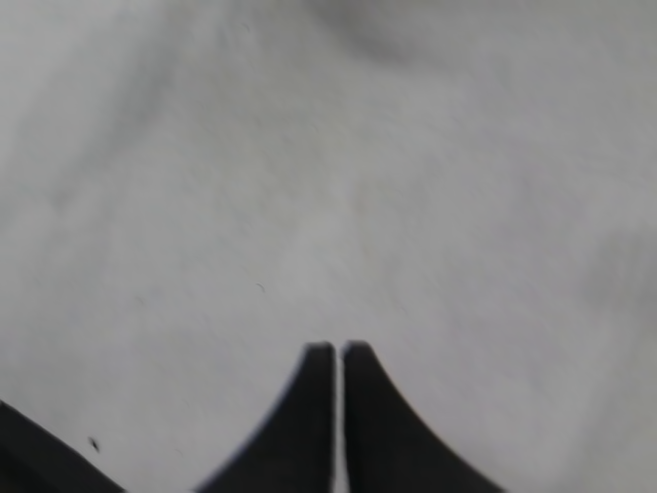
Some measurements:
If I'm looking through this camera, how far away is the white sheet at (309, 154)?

34.1 centimeters

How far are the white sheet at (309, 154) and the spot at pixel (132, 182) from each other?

14.5 centimeters

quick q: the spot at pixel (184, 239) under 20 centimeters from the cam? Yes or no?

no

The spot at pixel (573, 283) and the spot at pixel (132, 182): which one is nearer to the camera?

the spot at pixel (573, 283)

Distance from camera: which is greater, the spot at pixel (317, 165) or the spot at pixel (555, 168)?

the spot at pixel (317, 165)

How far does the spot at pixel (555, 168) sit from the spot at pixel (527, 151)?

1.9 centimeters

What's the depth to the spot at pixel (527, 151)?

29.5 centimeters

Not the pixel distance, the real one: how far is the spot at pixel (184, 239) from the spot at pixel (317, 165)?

11.2 centimeters

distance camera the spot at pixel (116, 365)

36.3 centimeters

